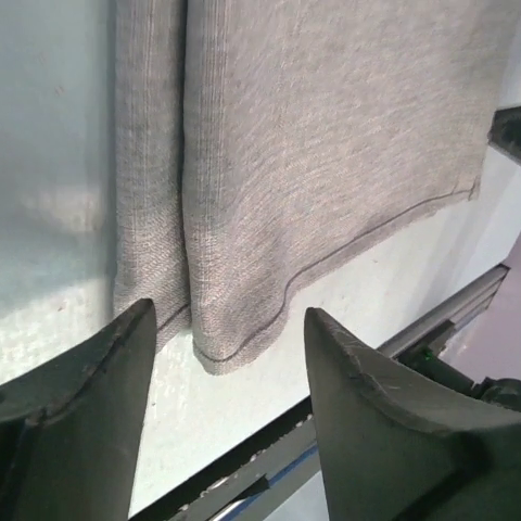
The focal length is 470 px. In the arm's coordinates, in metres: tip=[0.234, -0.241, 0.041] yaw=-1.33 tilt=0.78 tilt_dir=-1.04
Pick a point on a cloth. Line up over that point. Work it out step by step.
Cloth: at (339, 103)
Spot straight below the gripper: (166, 270)
Error right in the image ≈ 0.096 m
Error up in the image ≈ 0.036 m
Image right, in the arm's axes = (cos(yaw), sin(yaw)) = (cos(-1.33), sin(-1.33)) = (0.238, -0.971)
Image up, in the arm's axes = (-sin(yaw), cos(yaw)) = (0.971, 0.238)
Move = error right × image right + error up × image up = 0.096 × (0.238, -0.971) + 0.036 × (0.971, 0.238) = (0.058, -0.085) m
Goal = tip + move = (0.234, -0.241) + (0.058, -0.085) = (0.292, -0.326) m
Distance to move = √(0.058² + (-0.085)²) = 0.103 m
Already lined up (within 0.02 m)? 0.103 ≥ 0.02, so no
